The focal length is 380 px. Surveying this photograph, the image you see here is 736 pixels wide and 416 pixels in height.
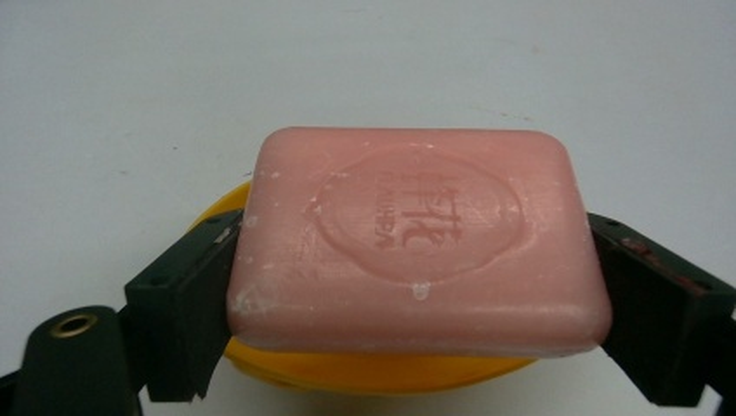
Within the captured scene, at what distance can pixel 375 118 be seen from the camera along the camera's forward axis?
0.215 meters

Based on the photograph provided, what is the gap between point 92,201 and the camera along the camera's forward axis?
0.180m

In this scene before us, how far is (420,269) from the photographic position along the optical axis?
72 millimetres

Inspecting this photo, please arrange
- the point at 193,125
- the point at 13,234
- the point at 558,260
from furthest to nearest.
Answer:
1. the point at 193,125
2. the point at 13,234
3. the point at 558,260

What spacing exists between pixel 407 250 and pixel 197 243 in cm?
4.2

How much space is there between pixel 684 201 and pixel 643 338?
0.167m

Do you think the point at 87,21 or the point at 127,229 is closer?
the point at 127,229

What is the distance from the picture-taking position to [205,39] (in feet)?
0.816

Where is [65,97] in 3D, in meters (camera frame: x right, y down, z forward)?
(-0.175, -0.064, 0.215)

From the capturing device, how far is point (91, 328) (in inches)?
2.36

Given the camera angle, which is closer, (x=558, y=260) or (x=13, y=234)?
(x=558, y=260)

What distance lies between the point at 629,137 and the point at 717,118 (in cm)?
6.4

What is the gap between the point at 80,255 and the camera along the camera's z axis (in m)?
0.165

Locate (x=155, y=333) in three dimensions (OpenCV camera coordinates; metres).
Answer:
(-0.036, 0.021, 0.063)

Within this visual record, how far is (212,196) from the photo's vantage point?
0.184 meters

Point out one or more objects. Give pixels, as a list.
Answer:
- yellow-orange dish [382, 368]

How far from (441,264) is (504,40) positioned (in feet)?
0.783

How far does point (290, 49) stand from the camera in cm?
24.5
